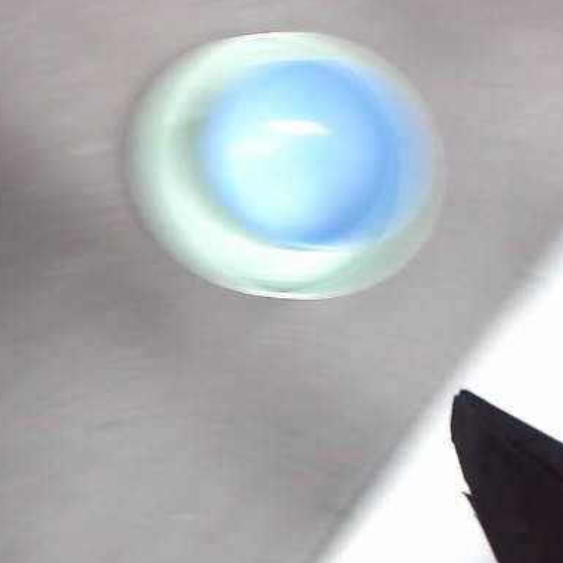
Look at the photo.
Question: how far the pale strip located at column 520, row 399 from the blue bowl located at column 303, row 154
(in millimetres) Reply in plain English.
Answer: Straight-line distance, the pale strip located at column 520, row 399 to the blue bowl located at column 303, row 154: 230 mm.

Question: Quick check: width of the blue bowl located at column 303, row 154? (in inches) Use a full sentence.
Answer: The estimated width of the blue bowl located at column 303, row 154 is 5.5 in.

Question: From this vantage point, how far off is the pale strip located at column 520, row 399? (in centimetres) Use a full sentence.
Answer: In camera coordinates, the pale strip located at column 520, row 399 has a depth of 46.4 cm.

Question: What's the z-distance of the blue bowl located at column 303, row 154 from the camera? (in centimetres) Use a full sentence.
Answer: Along the camera's viewing axis, the blue bowl located at column 303, row 154 is 48.7 cm out.

